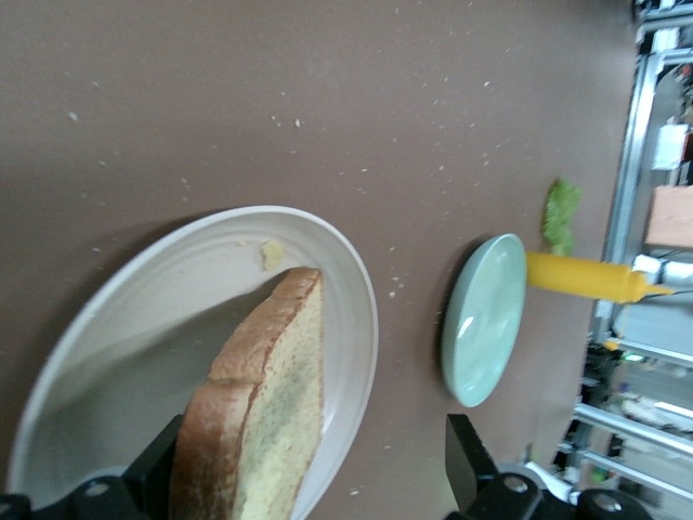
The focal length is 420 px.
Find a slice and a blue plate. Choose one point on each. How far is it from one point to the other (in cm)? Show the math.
Slice: at (251, 430), depth ≈ 14.0 cm
Blue plate: at (487, 300), depth ≈ 50.2 cm
Gap across the image ≈ 19.8 cm
Depth gap = 50.2 - 14.0 = 36.2 cm
Distance = √(gap across the image² + depth gap²) = √(19.8² + 36.2²) = 41.3 cm
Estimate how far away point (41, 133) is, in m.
0.144
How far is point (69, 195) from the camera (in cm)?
15.3
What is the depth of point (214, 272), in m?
0.199
